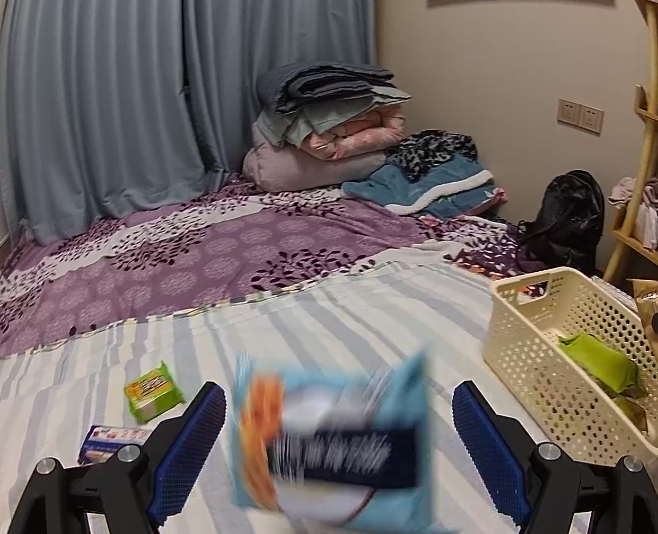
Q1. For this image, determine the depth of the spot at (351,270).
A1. 79 cm.

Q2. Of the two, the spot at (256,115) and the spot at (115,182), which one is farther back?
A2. The spot at (256,115).

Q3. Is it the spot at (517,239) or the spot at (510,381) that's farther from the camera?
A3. The spot at (517,239).

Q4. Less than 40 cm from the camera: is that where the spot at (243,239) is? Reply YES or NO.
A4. NO.

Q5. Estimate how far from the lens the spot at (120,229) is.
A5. 106 cm.

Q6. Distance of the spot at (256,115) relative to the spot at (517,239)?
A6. 126 cm.

